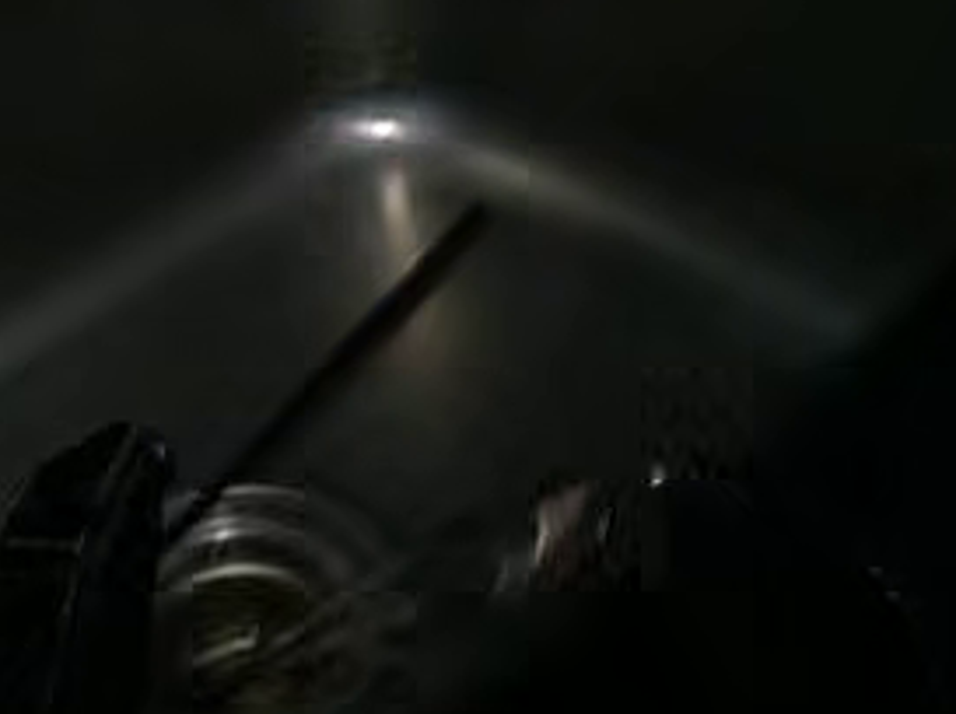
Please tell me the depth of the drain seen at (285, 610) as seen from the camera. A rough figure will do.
approx. 0.47 m
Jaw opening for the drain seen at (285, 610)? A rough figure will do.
approx. 0.09 m
